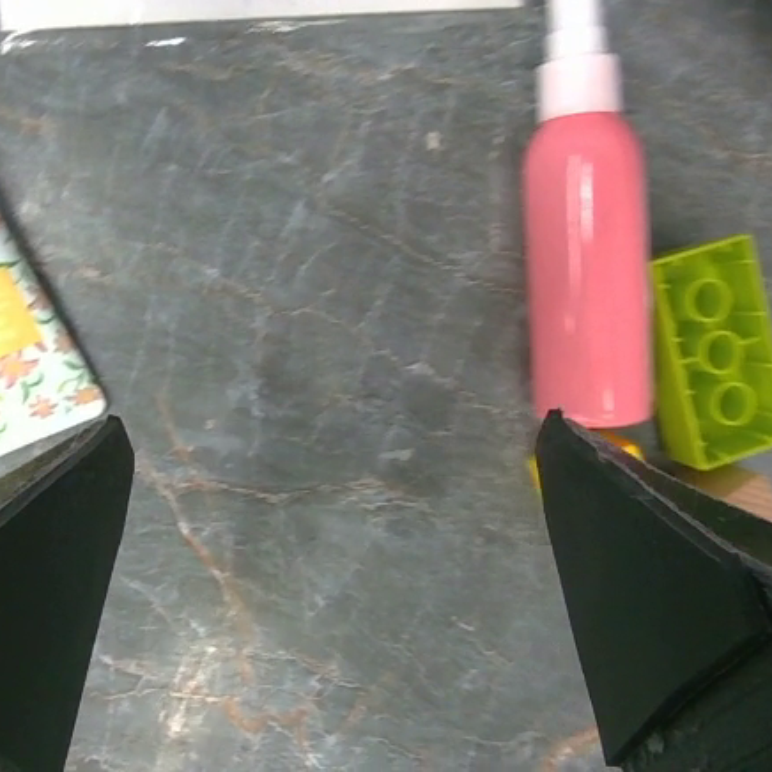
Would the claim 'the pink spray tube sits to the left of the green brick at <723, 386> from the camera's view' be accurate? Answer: yes
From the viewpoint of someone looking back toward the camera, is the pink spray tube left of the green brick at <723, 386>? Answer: no
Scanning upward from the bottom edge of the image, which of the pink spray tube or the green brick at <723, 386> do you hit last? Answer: the pink spray tube
